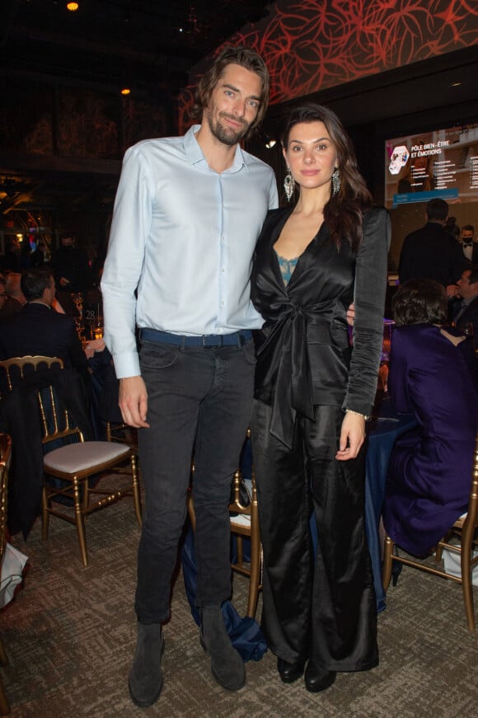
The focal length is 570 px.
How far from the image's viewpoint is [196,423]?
67.2 inches

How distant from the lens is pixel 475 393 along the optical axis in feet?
7.01

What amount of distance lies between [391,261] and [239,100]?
5.82 meters

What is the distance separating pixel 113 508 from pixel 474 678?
2.07m

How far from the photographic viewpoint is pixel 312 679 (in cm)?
172

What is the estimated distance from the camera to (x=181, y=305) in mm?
1630

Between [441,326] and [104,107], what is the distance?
6679 mm

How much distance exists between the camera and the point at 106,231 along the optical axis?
952 cm

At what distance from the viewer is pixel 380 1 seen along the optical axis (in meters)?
4.88

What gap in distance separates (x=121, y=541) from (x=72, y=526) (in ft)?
1.28

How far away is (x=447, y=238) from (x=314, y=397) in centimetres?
373

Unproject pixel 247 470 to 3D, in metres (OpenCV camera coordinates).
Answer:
(0.04, 0.47, 2.40)

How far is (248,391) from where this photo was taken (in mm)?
1728

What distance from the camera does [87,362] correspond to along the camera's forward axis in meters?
3.50

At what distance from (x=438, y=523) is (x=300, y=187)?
1.30 metres

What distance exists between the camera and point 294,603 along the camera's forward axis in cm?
172

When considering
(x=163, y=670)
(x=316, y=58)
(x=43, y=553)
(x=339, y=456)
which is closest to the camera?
(x=339, y=456)

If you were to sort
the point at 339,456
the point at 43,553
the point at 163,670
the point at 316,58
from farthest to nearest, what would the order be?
the point at 316,58 → the point at 43,553 → the point at 163,670 → the point at 339,456

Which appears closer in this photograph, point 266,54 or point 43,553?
point 43,553

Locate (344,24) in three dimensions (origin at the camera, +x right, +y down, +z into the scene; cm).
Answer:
(96, -306, 519)

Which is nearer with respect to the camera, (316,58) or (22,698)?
(22,698)

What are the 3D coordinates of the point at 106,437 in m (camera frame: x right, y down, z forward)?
(-0.86, 0.51, 3.70)

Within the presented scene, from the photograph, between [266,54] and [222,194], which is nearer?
[222,194]
